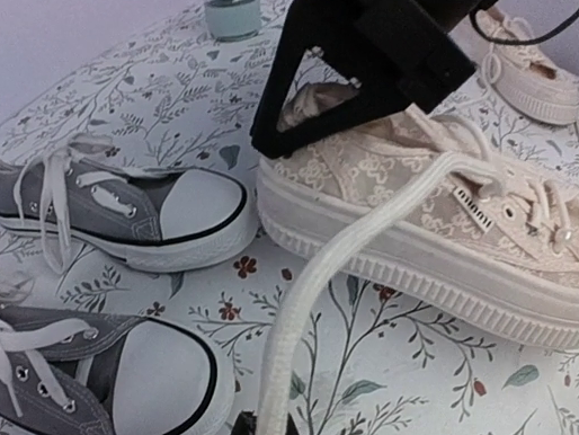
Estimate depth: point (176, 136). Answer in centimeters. 36.3 centimeters
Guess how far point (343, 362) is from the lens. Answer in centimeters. 21.6 centimeters
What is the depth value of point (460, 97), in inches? 15.9 inches
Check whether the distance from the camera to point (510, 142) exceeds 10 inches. yes
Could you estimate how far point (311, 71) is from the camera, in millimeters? 441 millimeters
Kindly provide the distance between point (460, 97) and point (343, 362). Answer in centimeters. 33.8 centimeters
